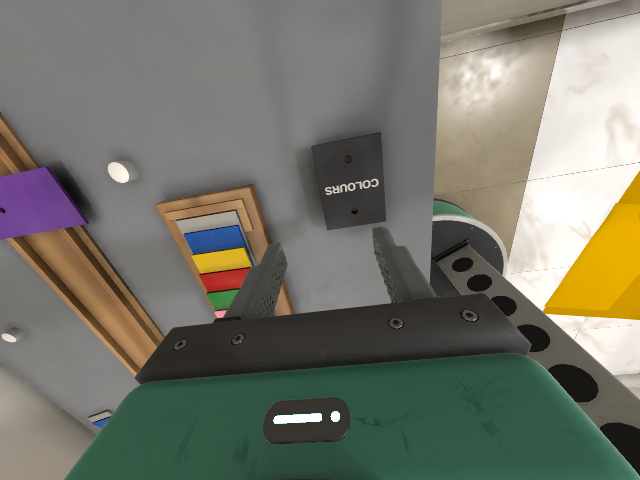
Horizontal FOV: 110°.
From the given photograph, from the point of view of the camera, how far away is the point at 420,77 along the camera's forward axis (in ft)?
0.551

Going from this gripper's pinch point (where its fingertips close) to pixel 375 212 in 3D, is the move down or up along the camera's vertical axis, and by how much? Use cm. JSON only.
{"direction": "up", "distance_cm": 3.0}

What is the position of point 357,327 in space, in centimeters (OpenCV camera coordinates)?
(1.1, 2.7, 6.9)

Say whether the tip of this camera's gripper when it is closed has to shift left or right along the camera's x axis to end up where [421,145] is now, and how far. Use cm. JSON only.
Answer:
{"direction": "right", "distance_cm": 8.0}

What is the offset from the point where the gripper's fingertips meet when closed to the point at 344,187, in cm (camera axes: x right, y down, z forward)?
(1.5, -5.0, 2.8)

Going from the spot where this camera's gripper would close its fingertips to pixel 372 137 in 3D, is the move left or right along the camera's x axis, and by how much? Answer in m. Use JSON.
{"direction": "right", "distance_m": 0.035}

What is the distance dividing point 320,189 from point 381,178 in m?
0.052

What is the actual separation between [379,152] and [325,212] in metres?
0.066

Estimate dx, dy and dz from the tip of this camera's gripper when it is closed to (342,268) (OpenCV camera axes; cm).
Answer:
(1.9, 2.7, 8.6)

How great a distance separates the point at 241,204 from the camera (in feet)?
0.660

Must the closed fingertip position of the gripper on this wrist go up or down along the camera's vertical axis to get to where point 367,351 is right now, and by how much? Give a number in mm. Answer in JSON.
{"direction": "down", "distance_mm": 25}

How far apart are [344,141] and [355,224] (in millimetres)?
72

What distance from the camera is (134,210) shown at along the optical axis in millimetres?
228

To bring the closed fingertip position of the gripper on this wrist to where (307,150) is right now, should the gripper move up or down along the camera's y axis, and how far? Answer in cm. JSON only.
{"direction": "up", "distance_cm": 8.3}

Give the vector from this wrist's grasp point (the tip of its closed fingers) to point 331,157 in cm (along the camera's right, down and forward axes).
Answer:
(0.3, -7.2, 1.7)

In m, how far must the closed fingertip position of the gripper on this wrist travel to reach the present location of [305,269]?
0.096

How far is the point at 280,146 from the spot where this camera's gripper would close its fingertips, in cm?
9.9

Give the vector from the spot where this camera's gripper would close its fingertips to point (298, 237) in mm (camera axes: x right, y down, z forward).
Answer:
(-28, -8, 70)

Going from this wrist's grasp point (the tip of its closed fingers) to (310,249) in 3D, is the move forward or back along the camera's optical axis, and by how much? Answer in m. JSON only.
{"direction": "forward", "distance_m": 0.076}

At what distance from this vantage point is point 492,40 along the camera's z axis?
0.760m
